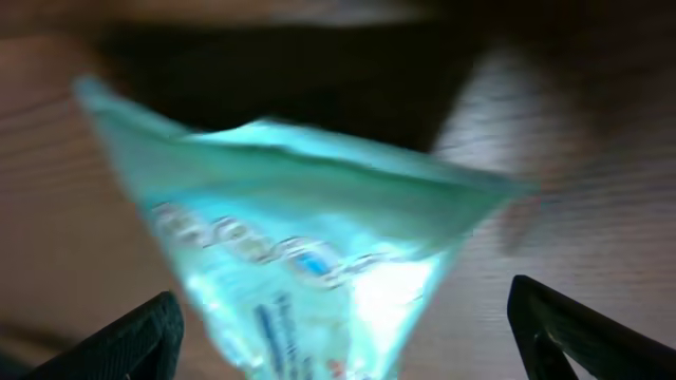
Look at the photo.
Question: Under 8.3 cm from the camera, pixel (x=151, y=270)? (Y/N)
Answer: N.

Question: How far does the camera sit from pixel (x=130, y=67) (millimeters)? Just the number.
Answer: 76

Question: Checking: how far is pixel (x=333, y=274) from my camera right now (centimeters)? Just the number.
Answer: 7.3

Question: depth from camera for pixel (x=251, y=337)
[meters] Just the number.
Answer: 0.099

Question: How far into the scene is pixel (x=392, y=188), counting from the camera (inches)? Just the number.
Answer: 2.5

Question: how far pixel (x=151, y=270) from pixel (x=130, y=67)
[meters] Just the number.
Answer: 0.100

